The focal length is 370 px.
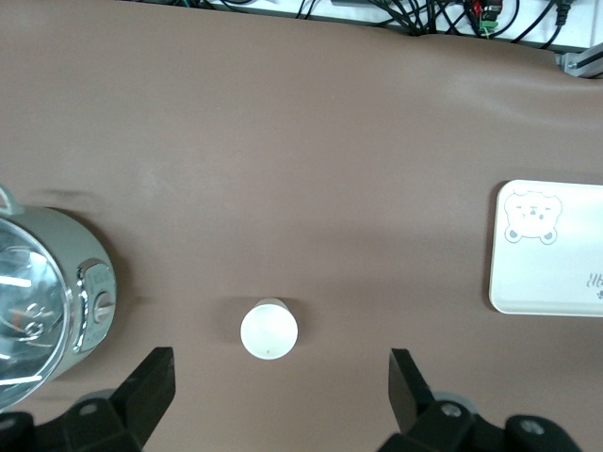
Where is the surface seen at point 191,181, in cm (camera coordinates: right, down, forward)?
(-17.4, -7.5, 56.3)

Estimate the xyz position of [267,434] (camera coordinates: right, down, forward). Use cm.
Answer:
(-6.0, 33.1, 58.7)

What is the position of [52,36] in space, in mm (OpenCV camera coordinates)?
(-374, -288, 538)

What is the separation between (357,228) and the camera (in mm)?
585

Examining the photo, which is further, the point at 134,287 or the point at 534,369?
the point at 534,369

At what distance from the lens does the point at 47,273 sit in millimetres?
485

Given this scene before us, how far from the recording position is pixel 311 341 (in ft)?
1.93

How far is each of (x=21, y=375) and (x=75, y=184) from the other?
0.886 feet

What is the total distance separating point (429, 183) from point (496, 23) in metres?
0.28

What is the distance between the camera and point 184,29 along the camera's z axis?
1.811 feet

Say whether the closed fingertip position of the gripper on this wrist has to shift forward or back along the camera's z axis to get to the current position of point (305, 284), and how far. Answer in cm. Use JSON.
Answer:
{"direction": "forward", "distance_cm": 41.9}

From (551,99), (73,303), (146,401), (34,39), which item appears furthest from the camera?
(551,99)

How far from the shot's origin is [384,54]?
577 millimetres

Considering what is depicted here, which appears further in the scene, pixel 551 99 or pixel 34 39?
pixel 551 99

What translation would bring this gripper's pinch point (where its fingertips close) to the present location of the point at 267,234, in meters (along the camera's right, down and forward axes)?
(-0.048, -0.055, 0.411)

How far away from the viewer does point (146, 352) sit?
0.57 m

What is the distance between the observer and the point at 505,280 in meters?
0.60

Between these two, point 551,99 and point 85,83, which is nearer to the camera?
point 85,83

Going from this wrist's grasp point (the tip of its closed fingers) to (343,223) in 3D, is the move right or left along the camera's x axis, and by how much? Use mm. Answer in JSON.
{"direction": "right", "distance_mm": 72}

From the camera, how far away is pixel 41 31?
537mm

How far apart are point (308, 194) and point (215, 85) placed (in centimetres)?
22.1

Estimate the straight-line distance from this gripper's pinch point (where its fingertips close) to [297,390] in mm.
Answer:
468

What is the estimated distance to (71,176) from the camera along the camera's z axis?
549mm

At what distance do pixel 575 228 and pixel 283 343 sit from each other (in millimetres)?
522

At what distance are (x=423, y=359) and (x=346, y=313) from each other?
0.15m

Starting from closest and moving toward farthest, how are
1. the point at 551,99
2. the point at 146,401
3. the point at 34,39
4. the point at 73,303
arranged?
the point at 146,401
the point at 73,303
the point at 34,39
the point at 551,99

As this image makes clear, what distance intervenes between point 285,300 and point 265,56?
1.255 ft
